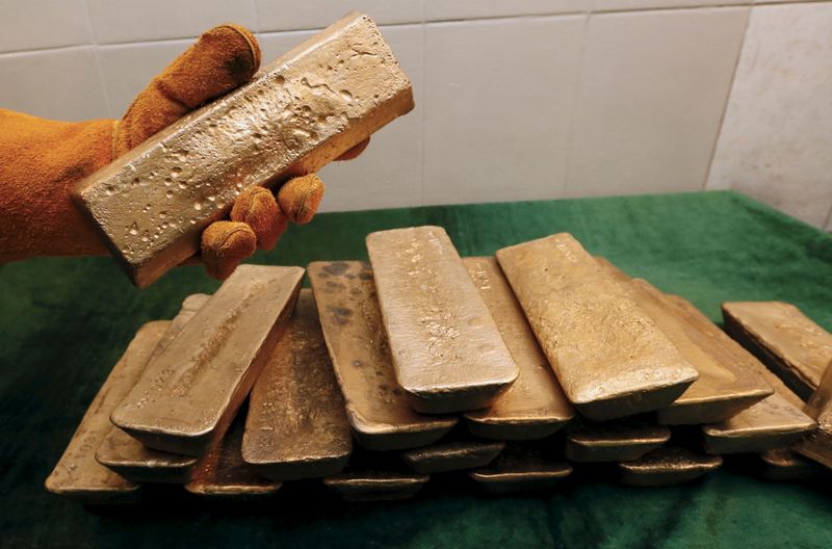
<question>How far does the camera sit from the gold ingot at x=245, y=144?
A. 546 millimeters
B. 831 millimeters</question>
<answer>A. 546 millimeters</answer>
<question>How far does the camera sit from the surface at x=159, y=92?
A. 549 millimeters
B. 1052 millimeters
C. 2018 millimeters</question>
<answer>A. 549 millimeters</answer>
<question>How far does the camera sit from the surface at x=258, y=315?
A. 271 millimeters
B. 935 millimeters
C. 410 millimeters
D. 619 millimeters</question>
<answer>D. 619 millimeters</answer>
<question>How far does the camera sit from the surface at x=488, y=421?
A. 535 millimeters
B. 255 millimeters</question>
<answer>A. 535 millimeters</answer>
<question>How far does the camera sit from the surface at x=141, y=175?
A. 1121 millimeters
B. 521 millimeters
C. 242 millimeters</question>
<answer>B. 521 millimeters</answer>
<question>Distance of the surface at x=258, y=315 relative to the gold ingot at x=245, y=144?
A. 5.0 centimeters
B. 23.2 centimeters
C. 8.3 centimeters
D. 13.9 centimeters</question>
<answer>D. 13.9 centimeters</answer>
